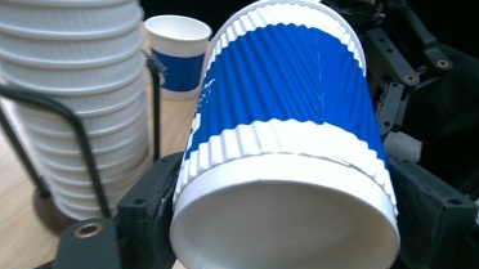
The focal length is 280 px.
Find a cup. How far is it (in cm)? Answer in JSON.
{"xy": [287, 115], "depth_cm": 6.7}
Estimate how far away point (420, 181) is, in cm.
7.7
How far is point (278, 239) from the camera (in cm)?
7.6
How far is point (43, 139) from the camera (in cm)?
16.9
